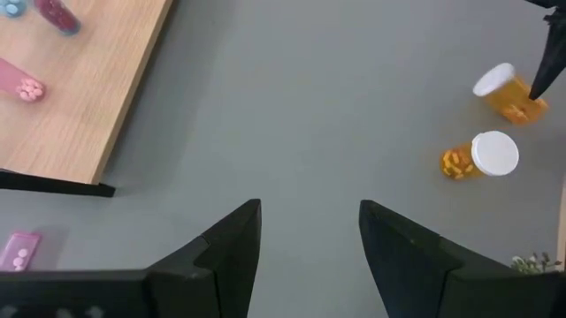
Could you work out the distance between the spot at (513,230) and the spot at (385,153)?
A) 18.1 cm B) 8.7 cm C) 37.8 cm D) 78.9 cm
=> A)
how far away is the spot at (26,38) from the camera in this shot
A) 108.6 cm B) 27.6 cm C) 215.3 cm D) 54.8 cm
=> B)
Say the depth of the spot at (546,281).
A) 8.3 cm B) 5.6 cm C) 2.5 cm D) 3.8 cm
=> D)
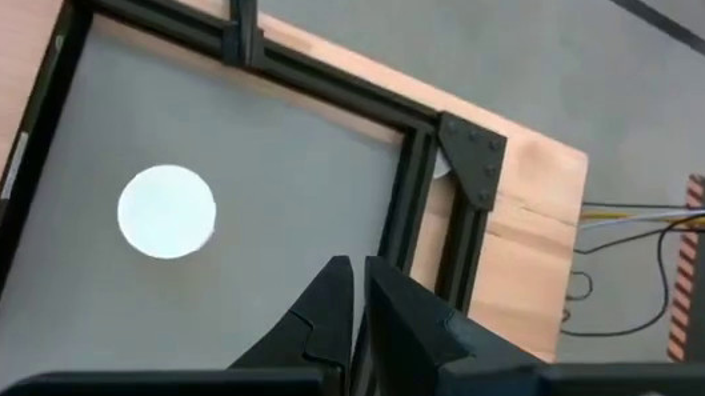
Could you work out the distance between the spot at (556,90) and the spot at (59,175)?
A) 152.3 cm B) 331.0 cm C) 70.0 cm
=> A)
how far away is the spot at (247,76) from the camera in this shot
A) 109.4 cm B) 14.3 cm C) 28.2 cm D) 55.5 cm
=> C)
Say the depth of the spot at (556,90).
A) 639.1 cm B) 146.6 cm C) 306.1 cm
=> B)
